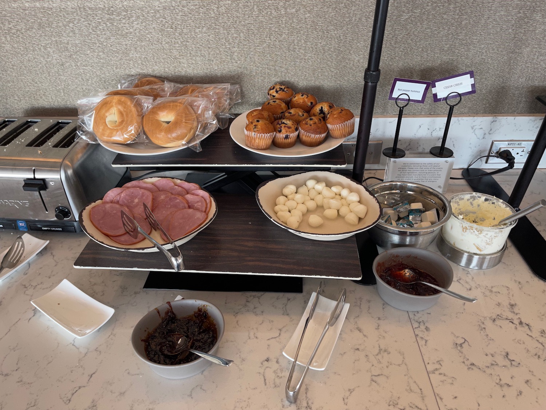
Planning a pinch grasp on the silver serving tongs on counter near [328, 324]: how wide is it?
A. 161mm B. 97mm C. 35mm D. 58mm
C
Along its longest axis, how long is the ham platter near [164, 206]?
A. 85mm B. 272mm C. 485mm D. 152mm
B
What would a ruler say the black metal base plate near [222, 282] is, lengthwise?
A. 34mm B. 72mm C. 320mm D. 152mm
C
